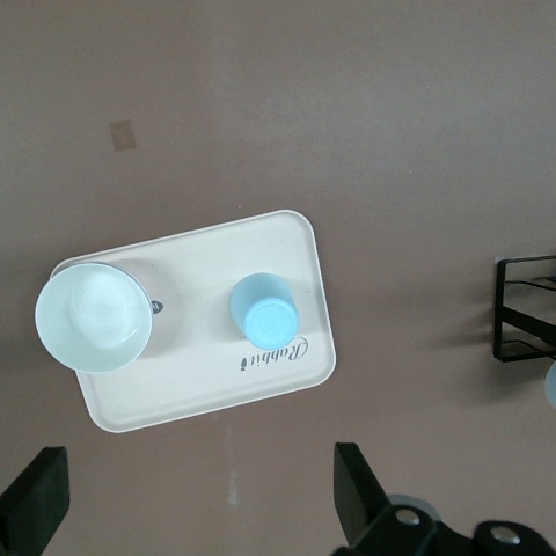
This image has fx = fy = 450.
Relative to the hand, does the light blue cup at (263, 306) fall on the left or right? Looks like right.
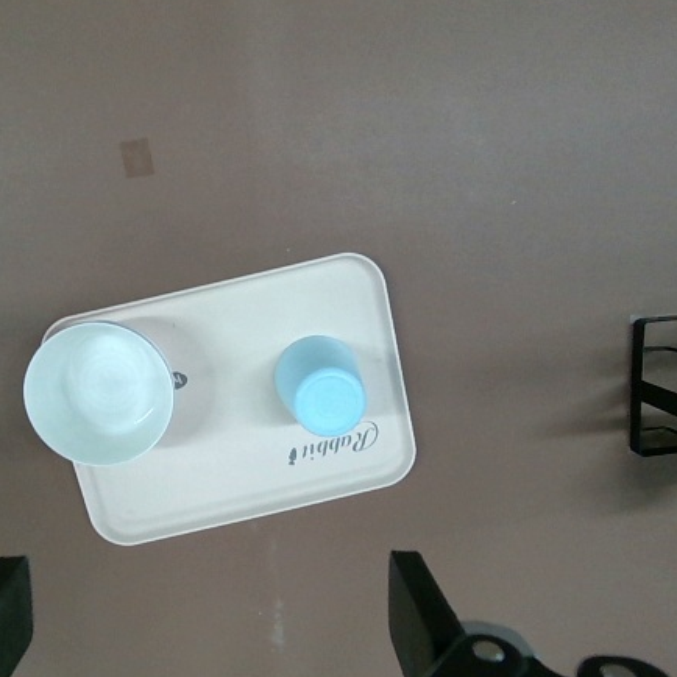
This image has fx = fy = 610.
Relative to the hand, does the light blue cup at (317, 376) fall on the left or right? Looks like right.
